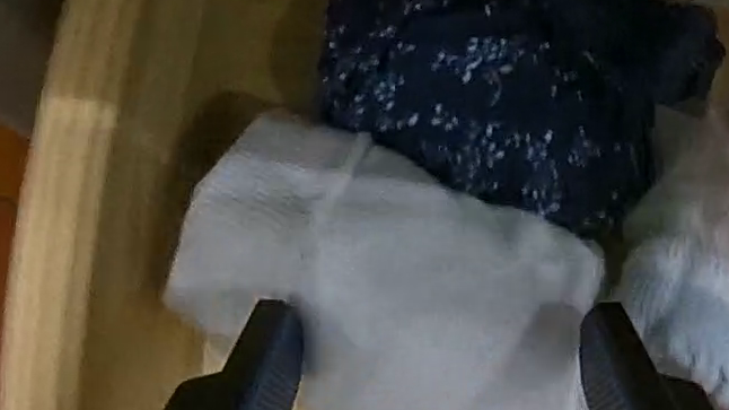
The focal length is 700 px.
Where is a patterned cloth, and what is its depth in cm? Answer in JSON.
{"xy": [520, 92], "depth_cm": 16.2}
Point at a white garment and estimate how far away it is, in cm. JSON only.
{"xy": [439, 306], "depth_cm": 13.3}
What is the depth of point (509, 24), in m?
0.165
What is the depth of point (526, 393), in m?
0.135
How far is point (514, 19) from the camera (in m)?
0.166
